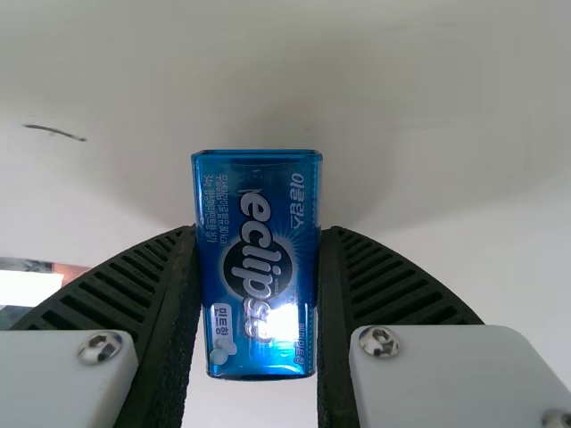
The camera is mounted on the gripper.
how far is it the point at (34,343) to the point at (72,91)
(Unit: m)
0.099 metres

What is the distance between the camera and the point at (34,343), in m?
0.062 metres

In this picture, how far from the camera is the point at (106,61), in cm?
12.3 centimetres

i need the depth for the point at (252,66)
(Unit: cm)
12.4 centimetres

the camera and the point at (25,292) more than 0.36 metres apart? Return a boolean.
false

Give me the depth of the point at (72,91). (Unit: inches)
5.0 inches

